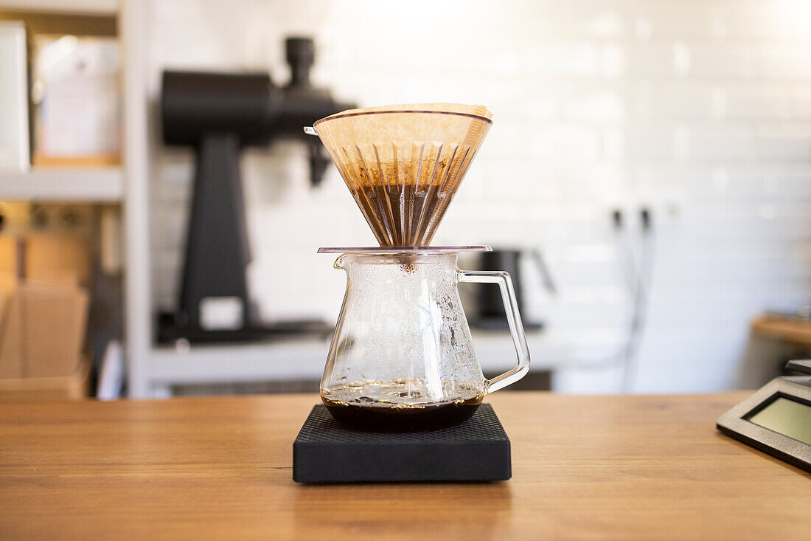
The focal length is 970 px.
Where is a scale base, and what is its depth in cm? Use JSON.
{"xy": [402, 452], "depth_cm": 71.3}
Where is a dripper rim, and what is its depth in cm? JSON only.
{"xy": [402, 111], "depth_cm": 72.7}
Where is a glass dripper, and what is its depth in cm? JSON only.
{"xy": [404, 163], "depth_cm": 75.1}
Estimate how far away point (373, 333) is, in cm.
75.0
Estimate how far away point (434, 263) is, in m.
0.760
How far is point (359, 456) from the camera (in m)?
0.712
